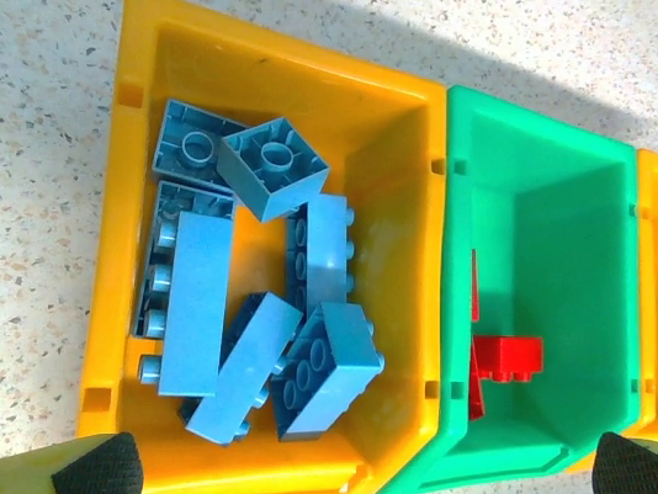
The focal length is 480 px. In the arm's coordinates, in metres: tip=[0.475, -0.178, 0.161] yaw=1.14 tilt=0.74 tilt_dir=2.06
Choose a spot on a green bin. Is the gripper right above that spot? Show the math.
Green bin: at (560, 237)
Where the gripper would land: (233, 392)
Error right in the picture ≈ 0.182 m
Error up in the picture ≈ 0.079 m
Picture right, in the arm's axes = (cos(yaw), sin(yaw)) = (cos(1.14), sin(1.14)) = (0.418, 0.909)
Picture up, in the arm's axes = (-sin(yaw), cos(yaw)) = (-0.909, 0.418)
Move = error right × picture right + error up × picture up = 0.182 × (0.418, 0.909) + 0.079 × (-0.909, 0.418) = (0.004, 0.198) m
Goal = tip + move = (0.475, -0.178) + (0.004, 0.198) = (0.479, 0.020) m
Distance to move = √(0.004² + 0.198²) = 0.198 m
Lined up (within 0.02 m)? 0.198 ≥ 0.02, so no
